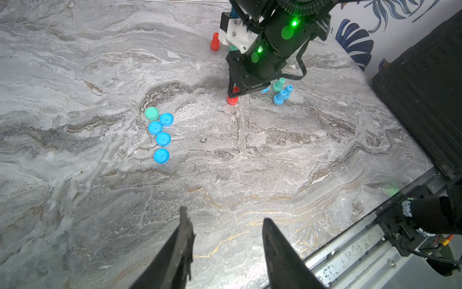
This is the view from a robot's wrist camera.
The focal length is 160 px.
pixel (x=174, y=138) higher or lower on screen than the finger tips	Higher.
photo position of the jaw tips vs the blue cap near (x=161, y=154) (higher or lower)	Lower.
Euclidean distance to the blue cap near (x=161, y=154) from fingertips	0.233 meters.
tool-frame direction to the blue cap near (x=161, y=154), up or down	Down.
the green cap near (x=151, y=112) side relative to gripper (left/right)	Left.
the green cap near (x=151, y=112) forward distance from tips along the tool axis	0.247 meters.
